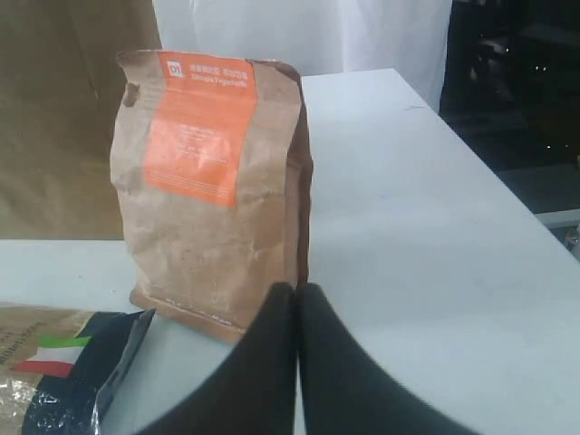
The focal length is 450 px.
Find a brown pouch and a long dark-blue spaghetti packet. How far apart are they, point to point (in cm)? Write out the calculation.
Brown pouch: at (212, 162), depth ≈ 26.5 cm
Long dark-blue spaghetti packet: at (65, 358), depth ≈ 29.7 cm
Gap across the image ≈ 16.2 cm
Depth gap = 29.7 − 26.5 = 3.2 cm
Total distance = √(gap across the image² + depth gap²) = √(16.2² + 3.2²) = 16.5 cm
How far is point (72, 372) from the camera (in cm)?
28.7
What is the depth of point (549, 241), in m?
0.380
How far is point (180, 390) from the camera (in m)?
0.301
